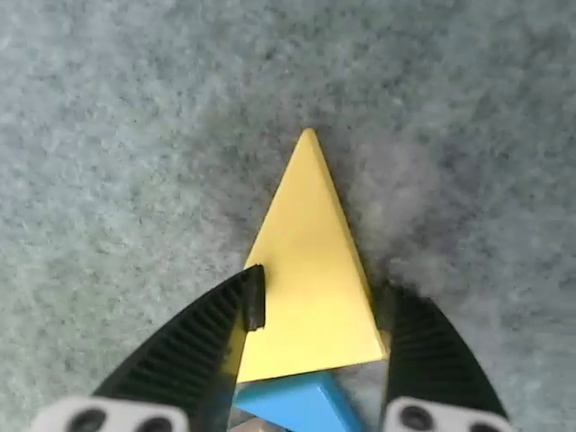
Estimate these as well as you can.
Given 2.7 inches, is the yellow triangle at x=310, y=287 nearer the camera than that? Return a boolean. false
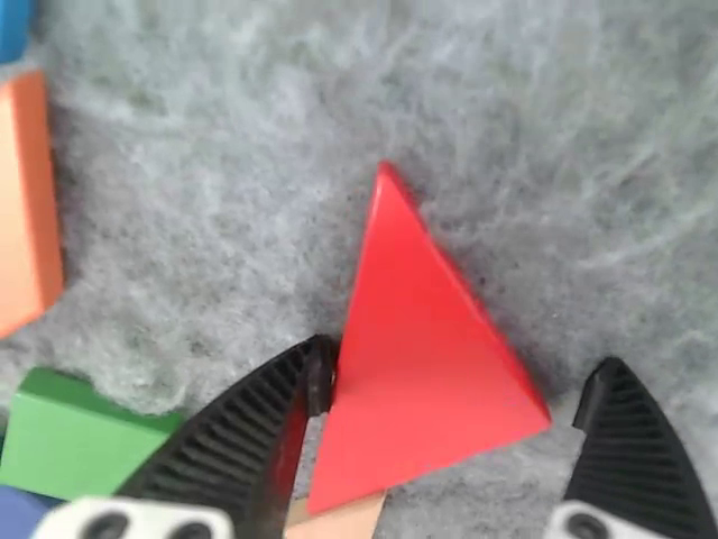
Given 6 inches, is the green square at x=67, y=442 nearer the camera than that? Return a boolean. true
